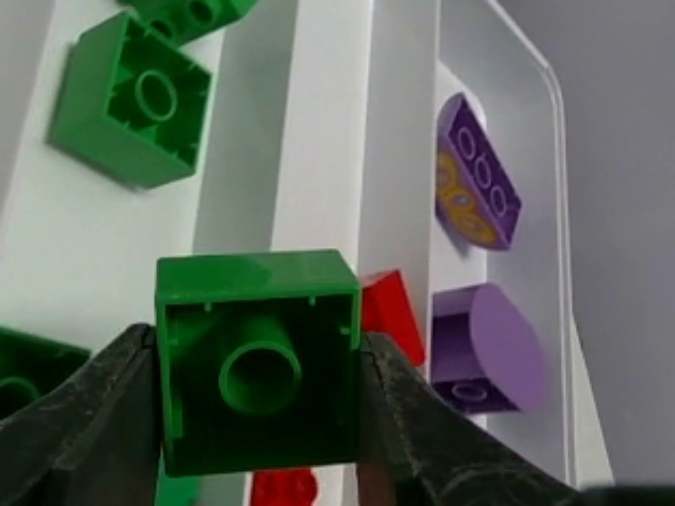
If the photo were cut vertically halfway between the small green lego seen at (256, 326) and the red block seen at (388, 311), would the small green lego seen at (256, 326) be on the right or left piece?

left

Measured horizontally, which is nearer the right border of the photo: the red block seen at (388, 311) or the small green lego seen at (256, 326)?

the red block

